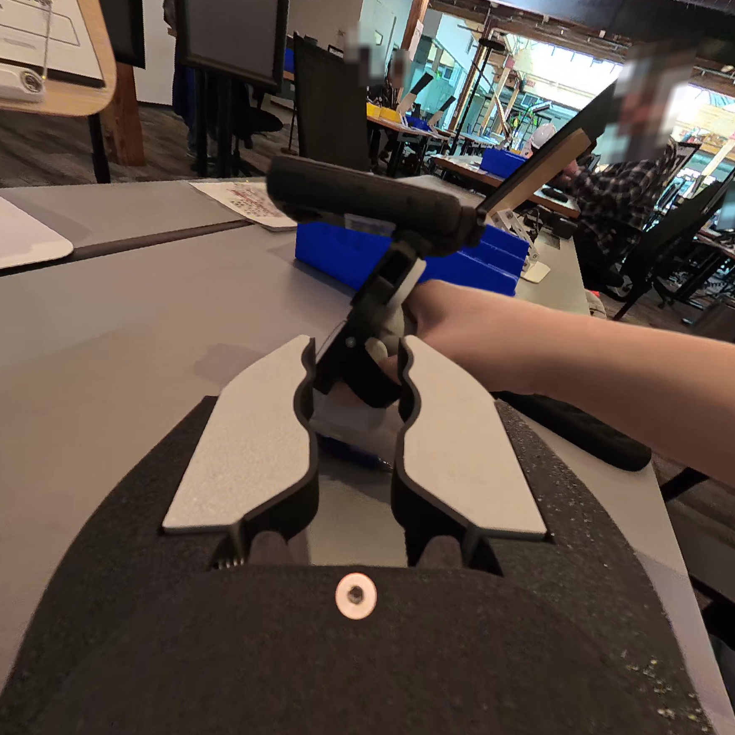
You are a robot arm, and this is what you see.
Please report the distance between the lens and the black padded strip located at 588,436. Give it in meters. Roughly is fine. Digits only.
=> 0.33
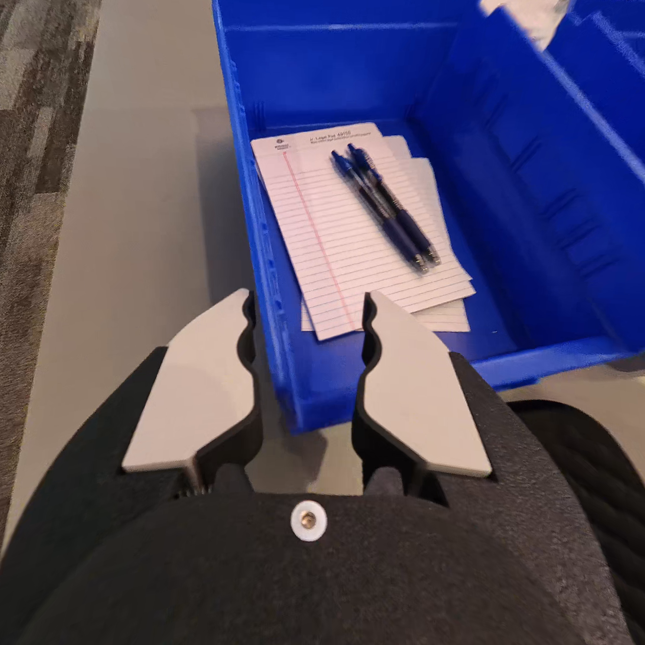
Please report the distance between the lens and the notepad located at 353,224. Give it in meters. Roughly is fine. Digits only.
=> 0.25
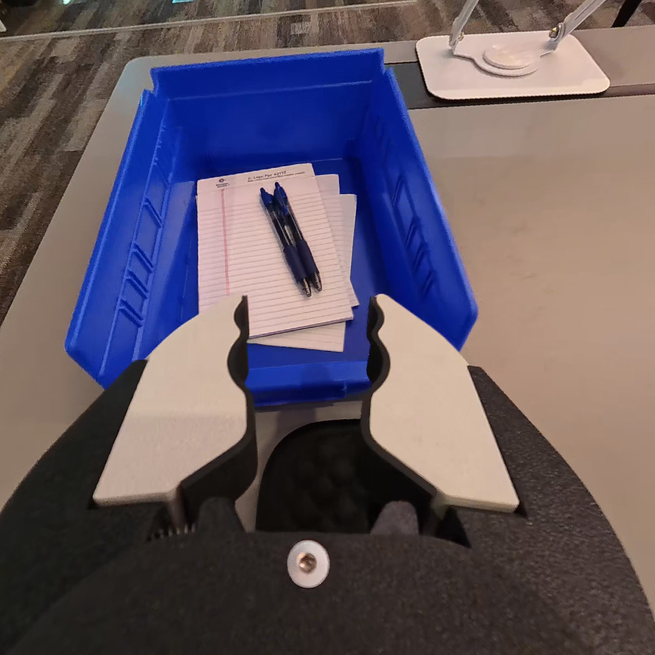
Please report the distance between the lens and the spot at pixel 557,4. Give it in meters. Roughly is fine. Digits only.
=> 2.12
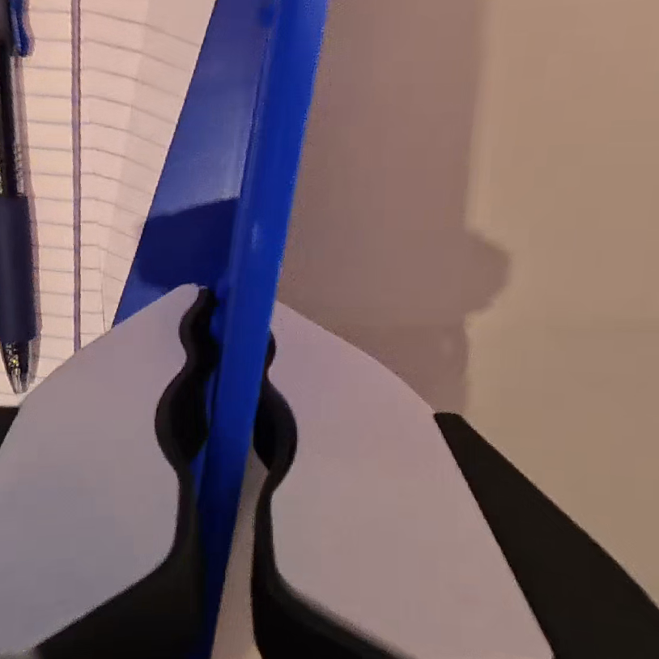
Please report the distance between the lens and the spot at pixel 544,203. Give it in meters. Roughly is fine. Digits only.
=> 0.18
